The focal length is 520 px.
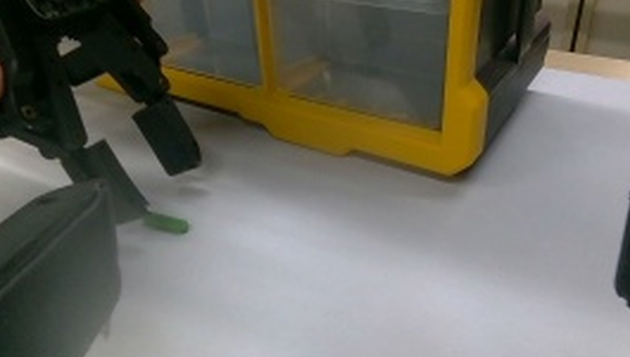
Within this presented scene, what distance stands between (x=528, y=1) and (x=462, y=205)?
4.84 inches

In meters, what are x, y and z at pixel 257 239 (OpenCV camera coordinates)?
(-0.027, 0.028, 0.244)

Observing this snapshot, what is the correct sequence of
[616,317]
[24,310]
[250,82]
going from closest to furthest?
[24,310] < [616,317] < [250,82]

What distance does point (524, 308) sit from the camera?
200 mm

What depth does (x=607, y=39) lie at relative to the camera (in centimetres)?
138.4

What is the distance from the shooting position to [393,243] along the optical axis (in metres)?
0.24

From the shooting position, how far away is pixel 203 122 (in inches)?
13.68

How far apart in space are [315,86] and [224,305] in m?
0.15

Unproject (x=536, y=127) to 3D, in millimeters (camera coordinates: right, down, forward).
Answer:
(136, -32, 315)

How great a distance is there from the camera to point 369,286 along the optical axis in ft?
0.70

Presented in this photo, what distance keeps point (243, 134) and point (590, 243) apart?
204mm

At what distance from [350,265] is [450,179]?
84mm

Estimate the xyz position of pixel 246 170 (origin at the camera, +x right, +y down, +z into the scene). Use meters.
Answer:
(-0.039, -0.005, 0.296)

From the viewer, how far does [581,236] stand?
0.23 m

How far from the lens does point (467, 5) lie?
22.0 cm

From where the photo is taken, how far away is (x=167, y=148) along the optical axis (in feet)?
0.89

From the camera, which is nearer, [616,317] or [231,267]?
[616,317]

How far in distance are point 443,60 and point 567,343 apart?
13.7cm

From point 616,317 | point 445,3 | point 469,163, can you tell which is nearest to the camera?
point 616,317

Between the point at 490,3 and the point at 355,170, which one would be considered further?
the point at 355,170

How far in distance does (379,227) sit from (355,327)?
0.06 meters

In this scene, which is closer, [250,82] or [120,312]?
[120,312]

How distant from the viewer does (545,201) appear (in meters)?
0.26
